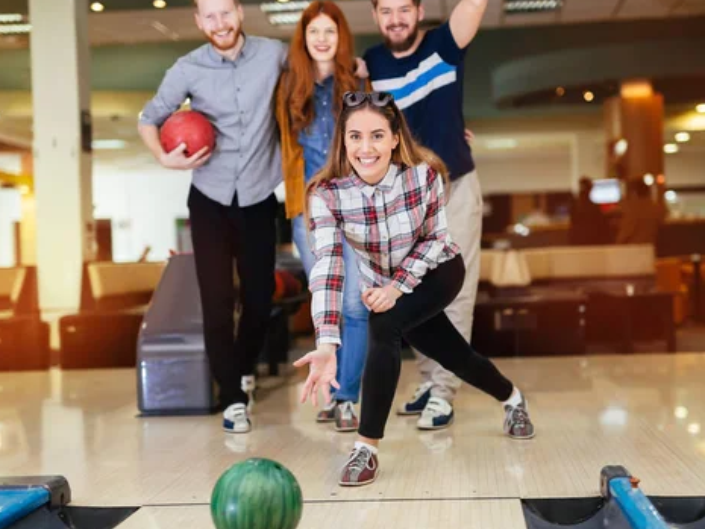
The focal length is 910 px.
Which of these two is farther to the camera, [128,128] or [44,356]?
[128,128]

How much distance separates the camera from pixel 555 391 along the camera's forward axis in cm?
381

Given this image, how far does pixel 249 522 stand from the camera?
1793mm

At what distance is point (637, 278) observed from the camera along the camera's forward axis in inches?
248

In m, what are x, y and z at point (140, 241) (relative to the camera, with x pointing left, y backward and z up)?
(1.49, -6.43, 0.16)

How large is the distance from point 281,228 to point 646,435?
4085mm

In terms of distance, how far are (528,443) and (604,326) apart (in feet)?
9.89

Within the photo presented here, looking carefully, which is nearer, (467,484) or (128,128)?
(467,484)

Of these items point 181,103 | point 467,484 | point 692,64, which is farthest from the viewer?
point 692,64

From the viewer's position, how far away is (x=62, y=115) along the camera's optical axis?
18.2 ft

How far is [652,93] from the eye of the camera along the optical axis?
11579mm

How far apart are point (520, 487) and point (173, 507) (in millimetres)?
856

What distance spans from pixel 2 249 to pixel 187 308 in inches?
91.1

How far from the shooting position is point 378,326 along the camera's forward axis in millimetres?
2413

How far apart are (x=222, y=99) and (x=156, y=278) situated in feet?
8.71

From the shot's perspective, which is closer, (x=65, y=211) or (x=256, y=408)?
(x=256, y=408)

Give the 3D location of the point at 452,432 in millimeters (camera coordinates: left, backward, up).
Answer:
(-333, -3018, -559)

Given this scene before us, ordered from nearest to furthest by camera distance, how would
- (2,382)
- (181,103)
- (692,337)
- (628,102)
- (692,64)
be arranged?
1. (181,103)
2. (2,382)
3. (692,337)
4. (692,64)
5. (628,102)

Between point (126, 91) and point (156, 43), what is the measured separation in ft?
1.96

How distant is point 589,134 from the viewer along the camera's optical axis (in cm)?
1529

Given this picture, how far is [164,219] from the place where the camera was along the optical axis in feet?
27.0

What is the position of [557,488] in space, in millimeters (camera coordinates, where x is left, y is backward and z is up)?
(-508, -2243, -556)

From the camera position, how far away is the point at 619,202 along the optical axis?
1122 centimetres
